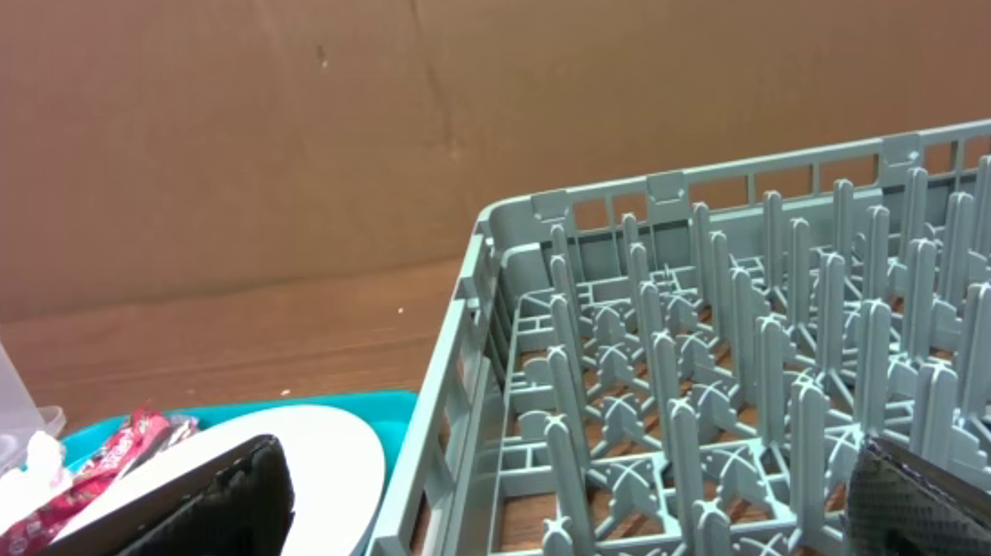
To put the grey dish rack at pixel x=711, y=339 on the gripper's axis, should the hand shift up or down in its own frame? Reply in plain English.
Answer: In the gripper's frame, pointing straight at the grey dish rack at pixel x=711, y=339 requires the gripper to move down.
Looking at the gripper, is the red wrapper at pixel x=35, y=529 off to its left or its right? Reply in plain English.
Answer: Compared with the jaws, the red wrapper at pixel x=35, y=529 is off to the left.
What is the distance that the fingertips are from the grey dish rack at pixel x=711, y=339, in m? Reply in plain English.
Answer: The distance separating the grey dish rack at pixel x=711, y=339 from the fingertips is 0.34 m.
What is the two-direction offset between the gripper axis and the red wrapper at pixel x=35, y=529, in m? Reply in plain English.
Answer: In the gripper's own frame, pointing the fingers straight at the red wrapper at pixel x=35, y=529 calls for a shift of 0.30 m left and 0.21 m down.
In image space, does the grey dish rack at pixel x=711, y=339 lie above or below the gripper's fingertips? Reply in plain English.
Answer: The grey dish rack at pixel x=711, y=339 appears above the gripper's fingertips in the picture.
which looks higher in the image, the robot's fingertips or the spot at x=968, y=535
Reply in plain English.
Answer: The robot's fingertips are higher in the image.
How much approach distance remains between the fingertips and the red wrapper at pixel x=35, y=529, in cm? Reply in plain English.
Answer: The approach depth from the fingertips to the red wrapper at pixel x=35, y=529 is about 16 cm.
